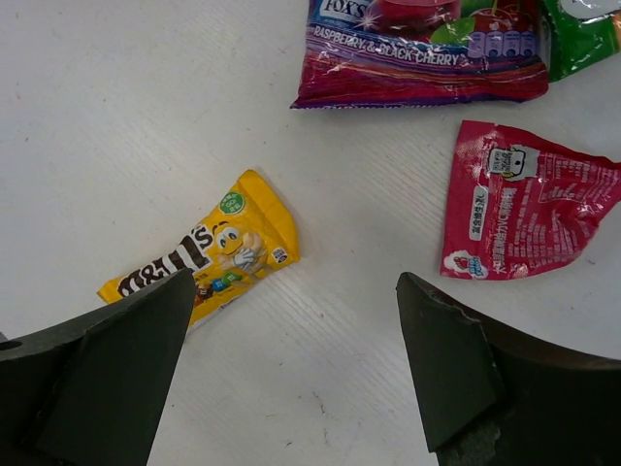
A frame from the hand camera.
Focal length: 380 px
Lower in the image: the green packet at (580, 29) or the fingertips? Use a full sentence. In the image, the fingertips appear lower than the green packet at (580, 29).
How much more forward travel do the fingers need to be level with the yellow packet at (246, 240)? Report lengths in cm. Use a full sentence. Projected onto the approach axis, the distance from the fingertips to the yellow packet at (246, 240) comes to 6.1 cm.
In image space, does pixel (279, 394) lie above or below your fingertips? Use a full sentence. Pixel (279, 394) appears below the fingertips in the photo.
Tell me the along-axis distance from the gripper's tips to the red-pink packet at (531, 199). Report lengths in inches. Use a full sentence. The approach depth from the fingertips to the red-pink packet at (531, 199) is about 2.5 in.
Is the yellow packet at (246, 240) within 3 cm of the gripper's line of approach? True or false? false
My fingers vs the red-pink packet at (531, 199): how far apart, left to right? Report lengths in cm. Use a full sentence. The TCP must translate sideways to align with the red-pink packet at (531, 199), by 12.4 cm to the right.
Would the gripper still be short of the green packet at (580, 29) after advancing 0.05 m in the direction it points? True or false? true
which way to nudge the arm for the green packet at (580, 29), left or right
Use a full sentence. In this image, the green packet at (580, 29) sits on the gripper's right.
